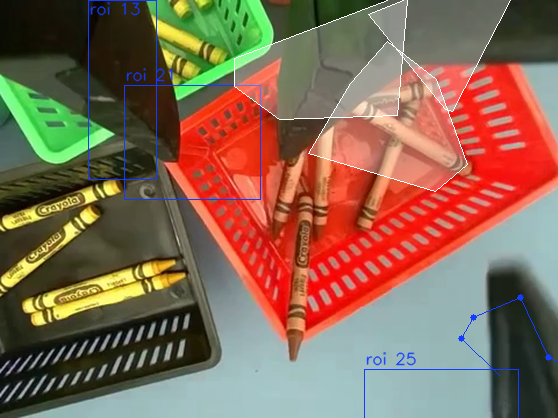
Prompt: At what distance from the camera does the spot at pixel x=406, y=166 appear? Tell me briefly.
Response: 22.4 cm, roughly.

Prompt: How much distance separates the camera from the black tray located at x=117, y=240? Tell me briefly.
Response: Estimated at 21.6 cm.

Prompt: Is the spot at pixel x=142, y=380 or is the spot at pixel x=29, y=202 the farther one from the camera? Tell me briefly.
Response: My answer is the spot at pixel x=29, y=202.

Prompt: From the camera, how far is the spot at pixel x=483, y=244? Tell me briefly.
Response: Looks like 23.8 cm.

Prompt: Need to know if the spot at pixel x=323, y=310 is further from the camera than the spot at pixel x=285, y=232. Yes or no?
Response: No

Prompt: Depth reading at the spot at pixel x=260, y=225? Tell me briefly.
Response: Close to 22.2 cm.

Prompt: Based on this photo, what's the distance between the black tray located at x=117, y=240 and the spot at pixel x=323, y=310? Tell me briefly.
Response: Best guess: 12.4 cm.

